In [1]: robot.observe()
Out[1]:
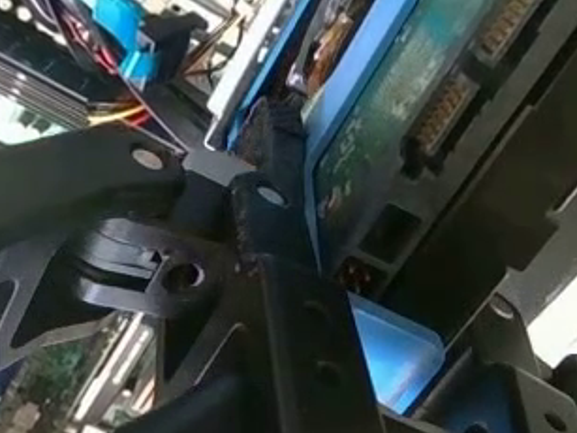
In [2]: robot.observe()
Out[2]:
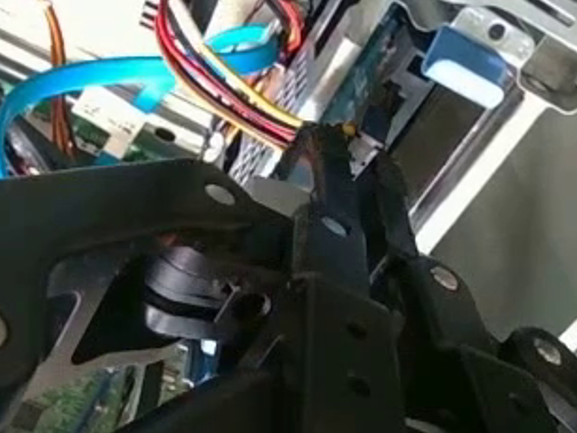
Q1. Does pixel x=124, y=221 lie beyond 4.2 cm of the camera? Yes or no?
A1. Yes

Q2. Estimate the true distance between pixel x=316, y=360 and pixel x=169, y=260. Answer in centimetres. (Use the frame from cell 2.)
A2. It comes to 3.3 cm.

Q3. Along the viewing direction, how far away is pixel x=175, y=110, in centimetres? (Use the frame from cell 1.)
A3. 27.4 cm.

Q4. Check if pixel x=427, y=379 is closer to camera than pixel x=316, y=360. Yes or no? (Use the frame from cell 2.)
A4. No

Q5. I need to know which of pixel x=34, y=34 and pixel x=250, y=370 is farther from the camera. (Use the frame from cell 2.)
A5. Pixel x=34, y=34 lies farther out.

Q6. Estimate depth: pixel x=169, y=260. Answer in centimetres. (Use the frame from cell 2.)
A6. Approximately 10.7 cm.

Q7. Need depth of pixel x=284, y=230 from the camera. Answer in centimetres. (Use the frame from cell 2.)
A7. About 12.4 cm from the camera.

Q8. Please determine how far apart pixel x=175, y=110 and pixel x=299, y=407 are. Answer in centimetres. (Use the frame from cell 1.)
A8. Around 21.3 cm.

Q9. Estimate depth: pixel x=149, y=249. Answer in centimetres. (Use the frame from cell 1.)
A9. The depth is 10.2 cm.

